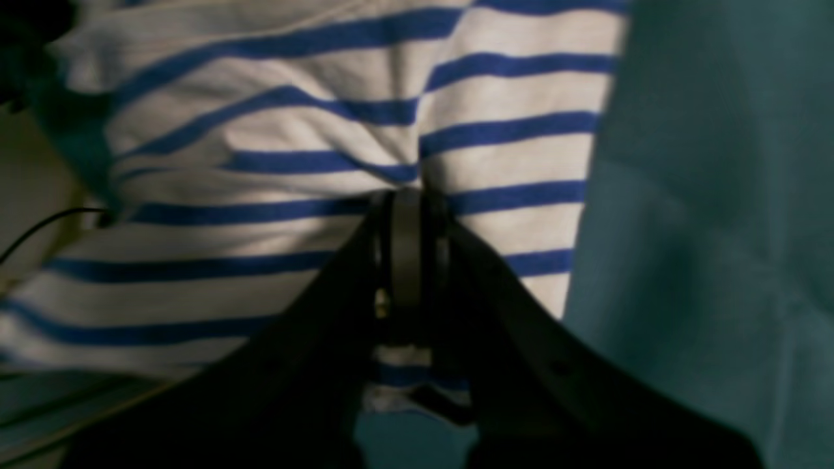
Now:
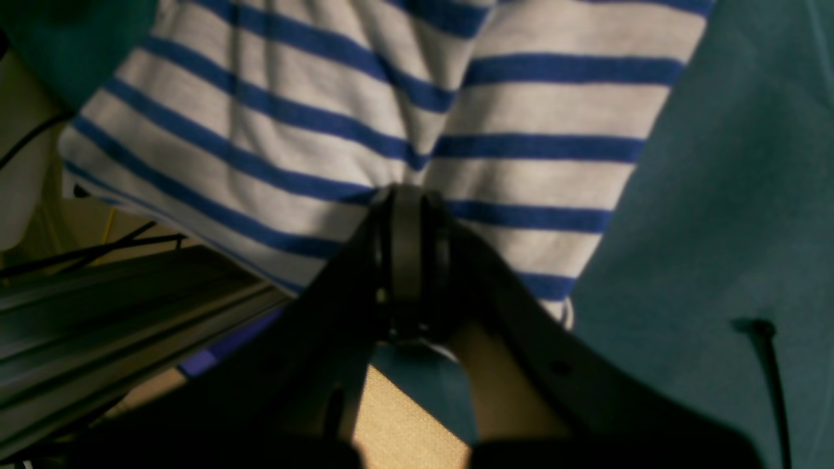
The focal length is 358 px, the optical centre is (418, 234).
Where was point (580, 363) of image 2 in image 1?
on the gripper
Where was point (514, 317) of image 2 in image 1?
on the gripper
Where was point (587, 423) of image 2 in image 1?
on the gripper
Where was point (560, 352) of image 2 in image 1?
on the gripper
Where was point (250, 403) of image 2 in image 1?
on the gripper
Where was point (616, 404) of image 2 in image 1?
on the gripper
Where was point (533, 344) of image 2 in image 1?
on the gripper
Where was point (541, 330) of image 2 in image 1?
on the gripper
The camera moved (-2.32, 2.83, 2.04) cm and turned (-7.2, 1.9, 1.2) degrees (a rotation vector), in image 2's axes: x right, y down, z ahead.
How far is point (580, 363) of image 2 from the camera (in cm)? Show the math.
Same point in image 1: it moves with the camera, so can't triangulate
Estimated depth ≈ 5.8 cm
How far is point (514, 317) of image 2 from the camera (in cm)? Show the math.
Same point in image 1: it moves with the camera, so can't triangulate
Estimated depth ≈ 6.8 cm
